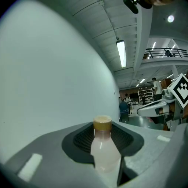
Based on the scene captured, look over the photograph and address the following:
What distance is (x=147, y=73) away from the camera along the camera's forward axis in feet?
8.48

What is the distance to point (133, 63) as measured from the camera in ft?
6.31

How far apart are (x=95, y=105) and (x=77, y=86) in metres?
0.36

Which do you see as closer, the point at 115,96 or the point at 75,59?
the point at 75,59

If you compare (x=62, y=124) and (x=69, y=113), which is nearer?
(x=62, y=124)

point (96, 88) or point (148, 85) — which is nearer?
point (96, 88)

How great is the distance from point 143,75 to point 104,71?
357.3cm

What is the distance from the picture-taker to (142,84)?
3371 millimetres

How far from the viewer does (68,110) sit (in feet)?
1.31

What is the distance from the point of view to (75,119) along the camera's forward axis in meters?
0.43

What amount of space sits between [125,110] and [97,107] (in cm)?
189.9

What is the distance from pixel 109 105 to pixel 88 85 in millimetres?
829

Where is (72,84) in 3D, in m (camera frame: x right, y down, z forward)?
(-0.190, -0.082, 0.478)

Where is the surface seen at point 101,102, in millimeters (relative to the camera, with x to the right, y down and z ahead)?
(116, 148, 896)

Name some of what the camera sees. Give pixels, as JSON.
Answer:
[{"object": "small container", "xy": [105, 152]}]

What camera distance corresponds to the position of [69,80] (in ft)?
1.50

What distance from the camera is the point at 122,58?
1.34 meters

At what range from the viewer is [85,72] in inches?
26.48
